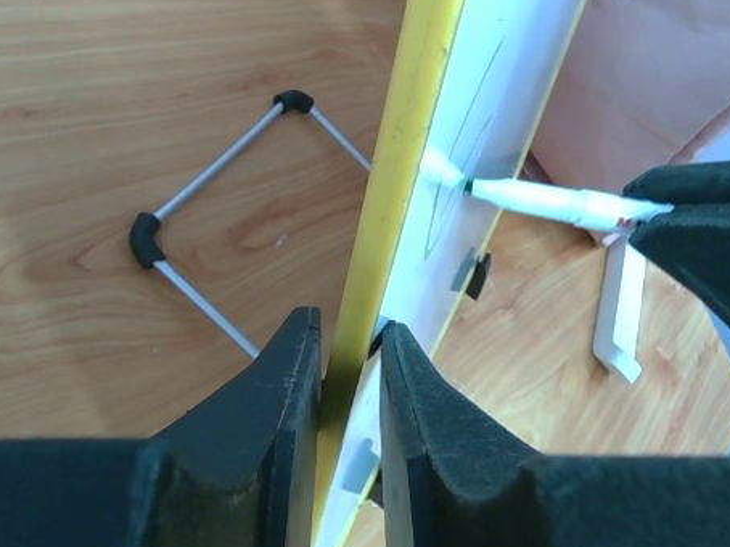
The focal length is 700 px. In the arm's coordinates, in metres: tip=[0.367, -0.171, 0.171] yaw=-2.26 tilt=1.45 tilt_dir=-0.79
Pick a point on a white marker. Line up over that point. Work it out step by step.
White marker: at (594, 211)
Spot straight below the gripper: (75, 459)
Offset right in the picture: about 0.056 m
Offset up in the picture: about 0.039 m
Picture right, in the arm's axes = (cos(yaw), sin(yaw)) = (cos(-2.26), sin(-2.26)) = (-0.636, -0.772)
Picture up, in the arm's axes = (-sin(yaw), cos(yaw)) = (0.772, -0.636)
Move = offset right * picture right + offset up * picture up = 0.056 * (-0.636, -0.772) + 0.039 * (0.772, -0.636) = (-0.006, -0.068) m
Target = tip + move = (0.367, -0.171) + (-0.006, -0.068) = (0.361, -0.239) m
Length of the move = sqrt((-0.006)^2 + (-0.068)^2) = 0.068 m
Lined up to begin with (within 0.02 m)? 0.068 >= 0.02, so no
